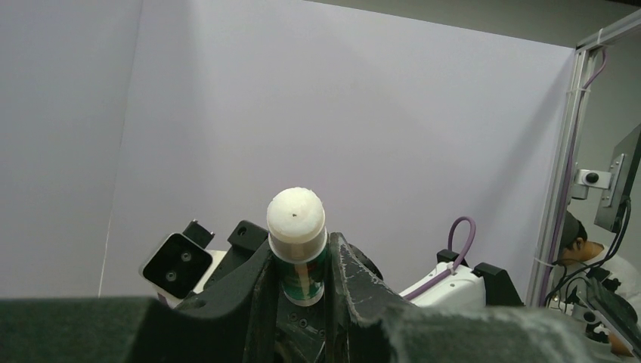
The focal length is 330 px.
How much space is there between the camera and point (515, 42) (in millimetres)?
741

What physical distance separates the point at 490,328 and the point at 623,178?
0.807m

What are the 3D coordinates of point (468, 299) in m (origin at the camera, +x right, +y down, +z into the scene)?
(0.179, 0.144, 0.405)

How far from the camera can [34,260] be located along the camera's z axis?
60.7 cm

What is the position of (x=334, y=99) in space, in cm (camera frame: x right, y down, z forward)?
(2.1, -19.8, 76.0)

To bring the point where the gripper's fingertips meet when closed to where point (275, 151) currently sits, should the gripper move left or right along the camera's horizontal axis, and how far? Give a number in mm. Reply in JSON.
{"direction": "left", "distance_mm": 111}

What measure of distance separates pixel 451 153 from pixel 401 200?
162 millimetres

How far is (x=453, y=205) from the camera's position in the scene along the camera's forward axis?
764 mm

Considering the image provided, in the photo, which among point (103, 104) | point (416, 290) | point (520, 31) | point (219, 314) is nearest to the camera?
point (219, 314)

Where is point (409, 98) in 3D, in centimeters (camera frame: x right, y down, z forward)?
(19.5, -19.9, 75.5)

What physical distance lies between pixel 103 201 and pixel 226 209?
290 mm

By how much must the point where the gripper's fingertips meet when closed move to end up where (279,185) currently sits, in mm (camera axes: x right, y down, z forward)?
(-102, -21, 627)

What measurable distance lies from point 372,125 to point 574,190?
0.485m

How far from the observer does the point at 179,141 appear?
777 mm

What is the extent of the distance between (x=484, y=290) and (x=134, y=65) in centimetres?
86.4

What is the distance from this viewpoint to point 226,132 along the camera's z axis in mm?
773

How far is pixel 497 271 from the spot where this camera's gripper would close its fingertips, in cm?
36.4

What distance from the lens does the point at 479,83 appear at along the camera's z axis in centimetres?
74.8

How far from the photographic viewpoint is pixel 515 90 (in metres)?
0.747

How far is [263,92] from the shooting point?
30.11 inches

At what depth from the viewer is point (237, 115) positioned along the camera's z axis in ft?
2.526

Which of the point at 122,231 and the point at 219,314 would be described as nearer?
the point at 219,314

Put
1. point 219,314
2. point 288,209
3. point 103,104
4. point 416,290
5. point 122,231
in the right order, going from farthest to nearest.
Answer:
point 122,231 > point 103,104 > point 416,290 > point 288,209 > point 219,314

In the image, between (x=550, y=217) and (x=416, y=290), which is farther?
(x=550, y=217)

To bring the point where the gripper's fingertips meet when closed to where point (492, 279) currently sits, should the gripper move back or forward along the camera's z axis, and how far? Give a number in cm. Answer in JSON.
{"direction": "forward", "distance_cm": 26.2}

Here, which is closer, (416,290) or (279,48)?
(416,290)

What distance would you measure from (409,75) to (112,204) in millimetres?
781
